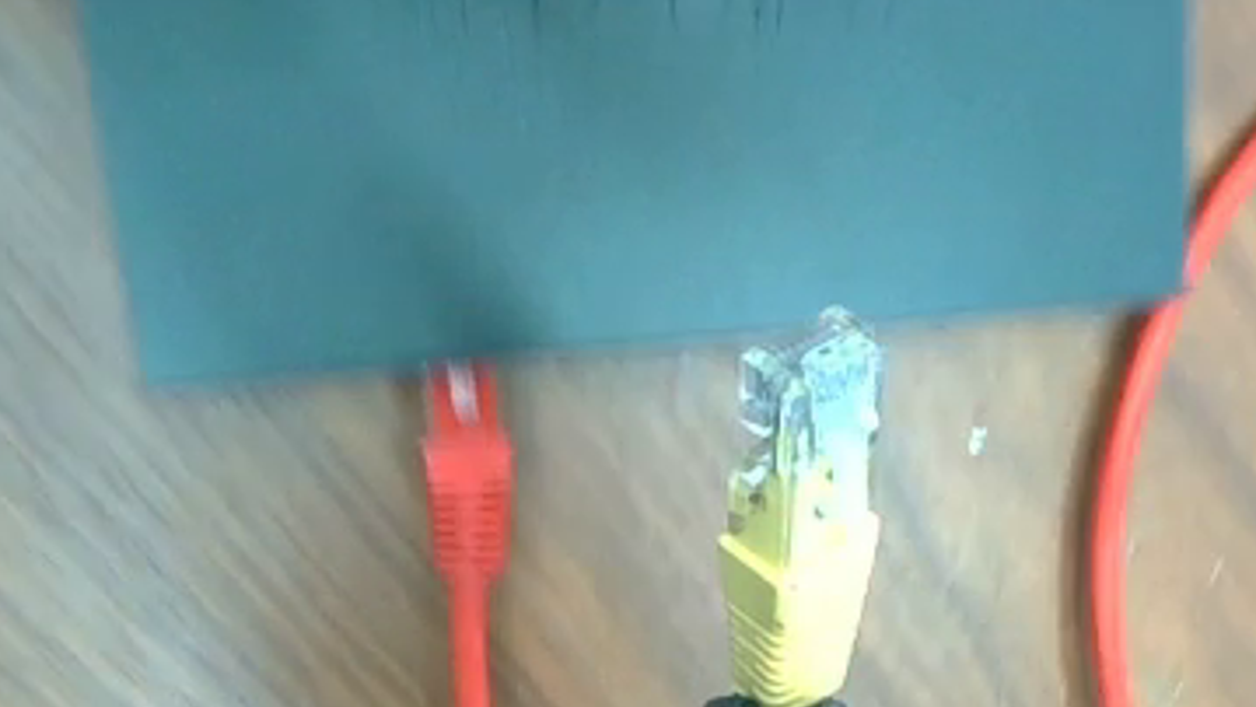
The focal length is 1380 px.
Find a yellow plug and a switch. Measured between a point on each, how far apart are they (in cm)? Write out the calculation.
Yellow plug: at (799, 540), depth ~ 11.5 cm
Switch: at (624, 50), depth ~ 18.9 cm
Gap across the image ~ 7.3 cm
Depth gap = 18.9 - 11.5 = 7.4 cm
Total distance = sqrt(gap across the image**2 + depth gap**2) = sqrt(7.3**2 + 7.4**2) = 10.4 cm
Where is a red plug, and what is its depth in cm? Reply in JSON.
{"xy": [463, 453], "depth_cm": 20.3}
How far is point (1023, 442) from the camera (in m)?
0.25
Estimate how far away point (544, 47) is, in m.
0.19
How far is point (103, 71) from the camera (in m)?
0.17
